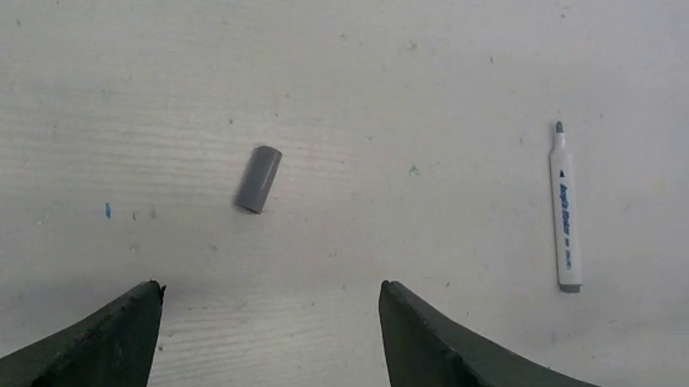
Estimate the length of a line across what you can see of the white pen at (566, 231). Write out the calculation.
Real size: about 11.2 cm
Opposite edges: (559, 122), (570, 291)
Size in the image = sqrt((570 - 559)^2 + (291 - 122)^2) = 169 px
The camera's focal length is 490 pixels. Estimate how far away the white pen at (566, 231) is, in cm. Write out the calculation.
Distance = focal length * real size / size in the image = 490 * 11.2 / 169 = 32.5 cm
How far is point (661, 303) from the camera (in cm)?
37.0
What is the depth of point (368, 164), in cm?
25.4
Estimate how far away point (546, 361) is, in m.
0.316
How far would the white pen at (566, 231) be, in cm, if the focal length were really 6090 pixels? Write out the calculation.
Distance = focal length * real size / size in the image = 6090 * 11.2 / 169 = 403.6 cm
